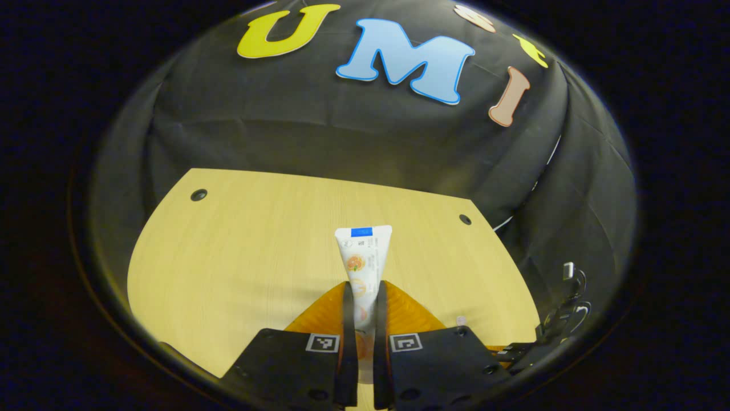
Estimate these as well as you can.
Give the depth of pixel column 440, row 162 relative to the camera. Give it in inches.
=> Depth: 26.6 in.
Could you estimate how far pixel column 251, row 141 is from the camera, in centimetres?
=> Around 54.7 cm.
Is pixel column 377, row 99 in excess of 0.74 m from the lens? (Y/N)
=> N.
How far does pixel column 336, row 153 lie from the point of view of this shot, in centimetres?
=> It's roughly 62.8 cm from the lens.
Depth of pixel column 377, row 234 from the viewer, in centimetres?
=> Estimated at 12.9 cm.
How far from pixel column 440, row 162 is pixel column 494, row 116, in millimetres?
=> I get 352 mm.
